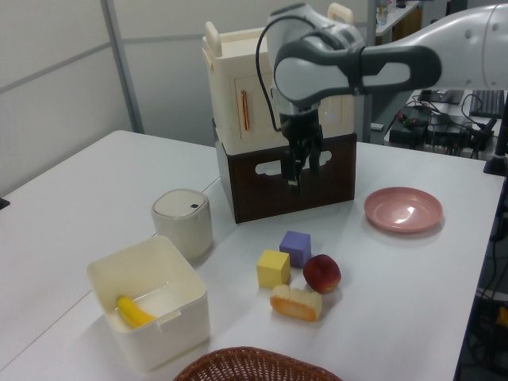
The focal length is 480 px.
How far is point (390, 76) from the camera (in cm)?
66.7
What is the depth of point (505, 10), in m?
0.607
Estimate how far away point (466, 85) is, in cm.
65.7
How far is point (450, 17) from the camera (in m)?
0.658
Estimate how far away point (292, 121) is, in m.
0.919
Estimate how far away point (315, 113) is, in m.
0.914
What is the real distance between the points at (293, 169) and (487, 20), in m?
0.421
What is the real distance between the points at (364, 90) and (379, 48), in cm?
6.1
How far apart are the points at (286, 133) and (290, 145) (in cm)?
2.5
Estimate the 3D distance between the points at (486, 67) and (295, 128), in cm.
37.1
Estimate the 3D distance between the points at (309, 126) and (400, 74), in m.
0.275
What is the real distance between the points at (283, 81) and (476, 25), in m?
0.276
